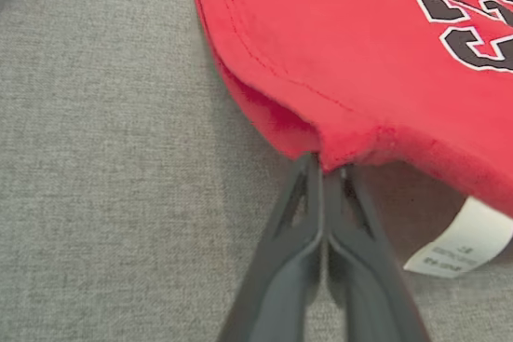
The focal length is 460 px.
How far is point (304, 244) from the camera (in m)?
0.076
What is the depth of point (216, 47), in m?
0.192
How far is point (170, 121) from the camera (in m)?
0.182
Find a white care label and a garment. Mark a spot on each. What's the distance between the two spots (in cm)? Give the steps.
White care label: pixel (478, 236), depth: about 14.2 cm
Garment: pixel (478, 59), depth: about 26.6 cm
Offset across the image: about 9.3 cm
Depth offset = 26.6 - 14.2 = 12.4 cm
Distance = sqrt(offset across the image^2 + depth offset^2) = sqrt(9.3^2 + 12.4^2) = 15.5 cm
